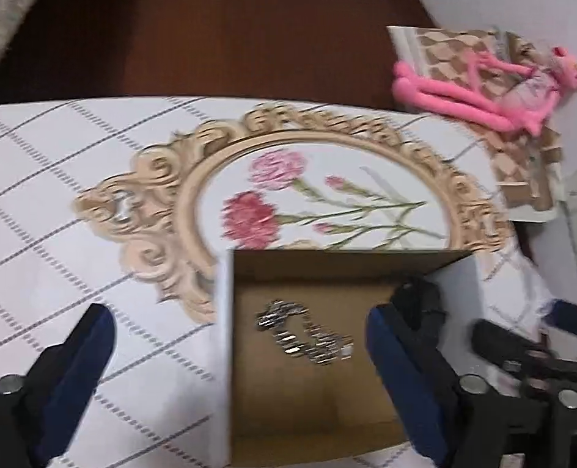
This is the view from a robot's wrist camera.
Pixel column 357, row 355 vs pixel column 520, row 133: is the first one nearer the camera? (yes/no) yes
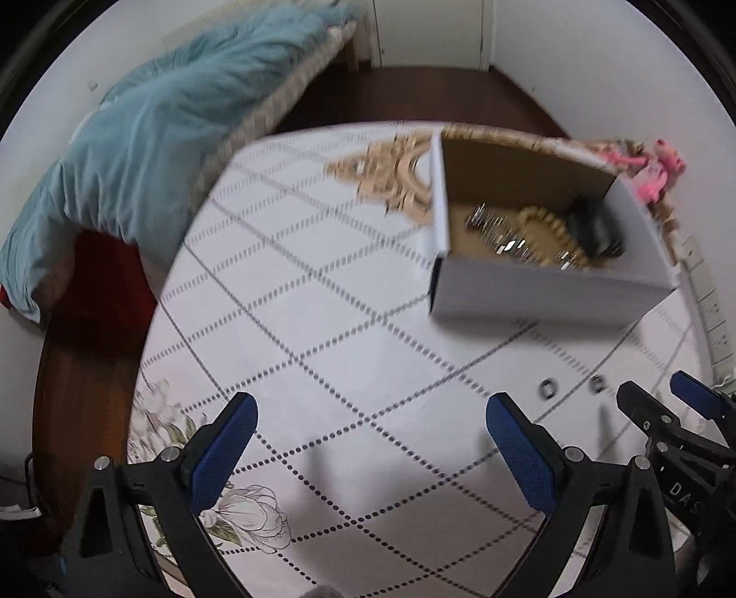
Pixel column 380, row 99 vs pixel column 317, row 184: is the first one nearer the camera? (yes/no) no
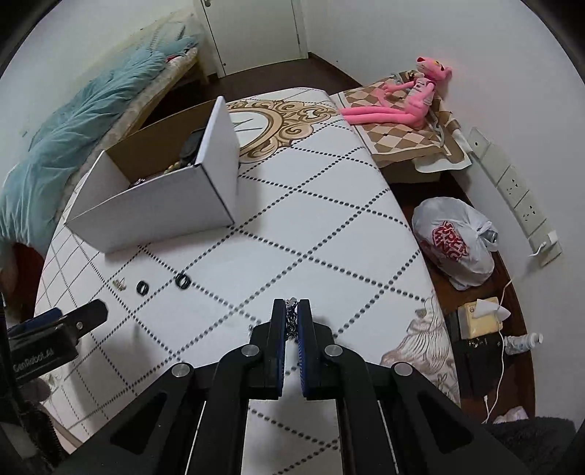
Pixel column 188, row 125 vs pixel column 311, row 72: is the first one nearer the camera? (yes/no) yes
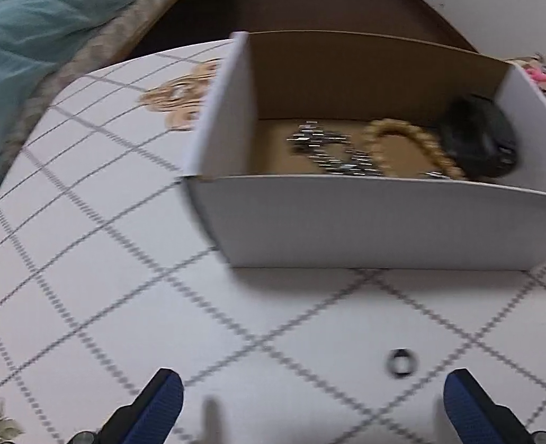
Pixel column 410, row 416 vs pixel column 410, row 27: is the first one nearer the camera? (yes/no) yes
